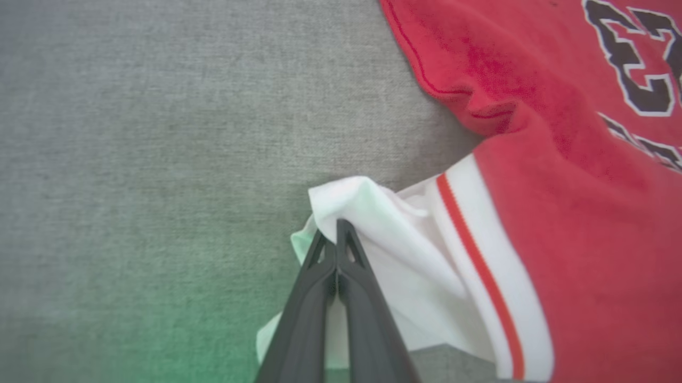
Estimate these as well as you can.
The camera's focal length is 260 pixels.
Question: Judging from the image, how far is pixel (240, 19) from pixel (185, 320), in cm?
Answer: Approx. 12.0 cm.

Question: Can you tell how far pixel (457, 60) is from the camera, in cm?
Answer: Approx. 11.7 cm.

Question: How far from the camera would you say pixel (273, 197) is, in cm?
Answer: Approx. 9.6 cm.

